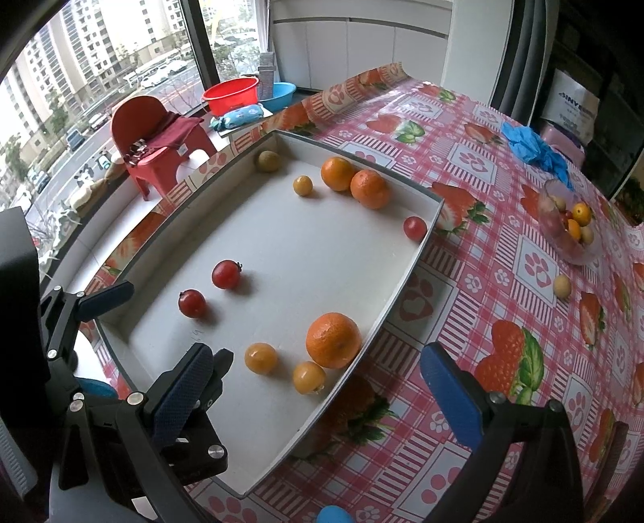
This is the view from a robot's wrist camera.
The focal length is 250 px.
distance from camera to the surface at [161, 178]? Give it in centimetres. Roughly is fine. 84 cm
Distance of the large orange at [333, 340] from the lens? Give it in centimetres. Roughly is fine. 15 cm
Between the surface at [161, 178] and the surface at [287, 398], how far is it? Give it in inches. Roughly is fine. 41 in
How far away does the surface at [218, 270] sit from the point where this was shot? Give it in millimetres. 191 mm
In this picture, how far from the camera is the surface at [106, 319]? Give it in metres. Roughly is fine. 0.18 m
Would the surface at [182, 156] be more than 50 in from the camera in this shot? Nope
